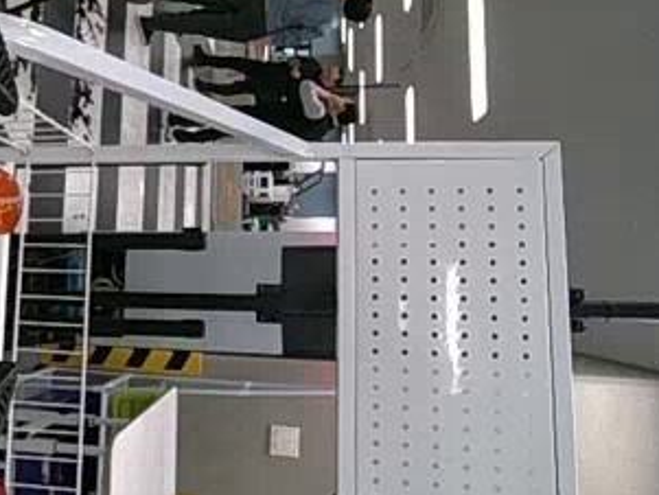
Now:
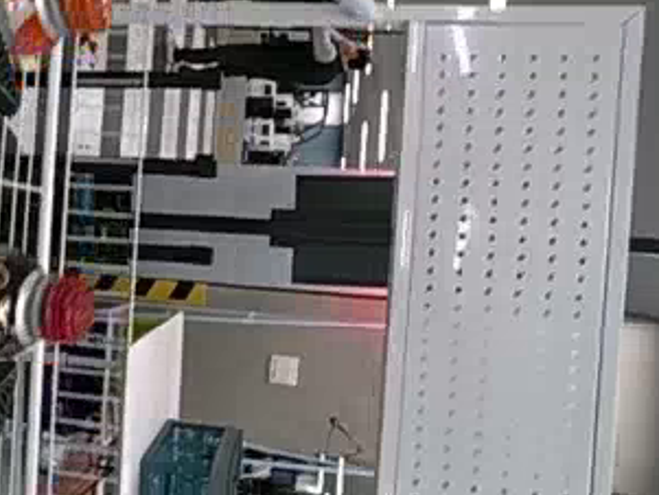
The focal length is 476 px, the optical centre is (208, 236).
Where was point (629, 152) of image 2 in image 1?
[559, 279]
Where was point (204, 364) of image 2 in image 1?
[203, 437]
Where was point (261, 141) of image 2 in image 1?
[260, 193]
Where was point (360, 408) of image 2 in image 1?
hidden
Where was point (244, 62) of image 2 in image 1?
hidden
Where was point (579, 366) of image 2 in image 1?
out of view
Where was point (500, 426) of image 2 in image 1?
out of view
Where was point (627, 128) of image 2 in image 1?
[554, 256]
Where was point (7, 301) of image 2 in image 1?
out of view
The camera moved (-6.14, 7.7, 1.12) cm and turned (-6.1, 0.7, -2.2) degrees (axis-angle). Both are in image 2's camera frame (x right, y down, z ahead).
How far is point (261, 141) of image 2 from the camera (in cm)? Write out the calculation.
Same point in image 1: (260, 193)
Lens distortion: small
Without the rotation = (260, 193) rotated by (6.1, -0.7, 2.2) degrees = (257, 143)
Parallax in x = 257 - 261 = -4 px, too small to triangulate
Depth by eye ≈ 877.2 cm
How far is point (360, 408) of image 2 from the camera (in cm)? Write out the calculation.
Same point in image 1: hidden, so can't triangulate
Depth by eye ≈ 198.6 cm
